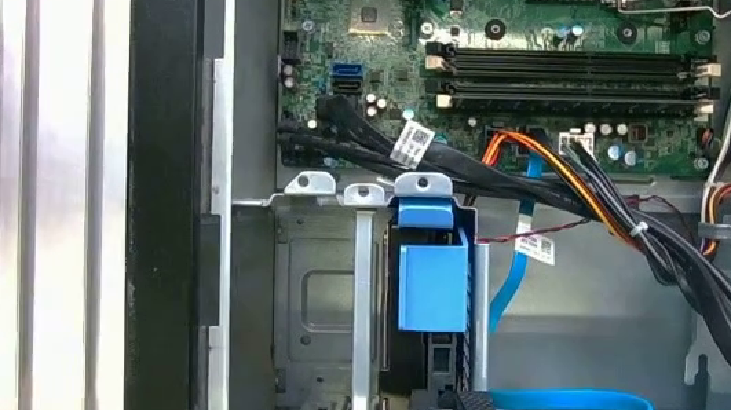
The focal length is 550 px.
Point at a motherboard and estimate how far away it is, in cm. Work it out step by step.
Pixel: (453, 3)
Endpoints: (284, 20), (712, 24)
Apparent span = sqrt((712 - 284)^2 + (24 - 20)^2) = 428 px
Actual span: about 24.1 cm
Depth = focal length * actual span / apparent span = 550 * 24.1 / 428 = 31.0 cm
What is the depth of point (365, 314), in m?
0.17
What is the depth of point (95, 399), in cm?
32.2
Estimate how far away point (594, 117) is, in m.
0.30
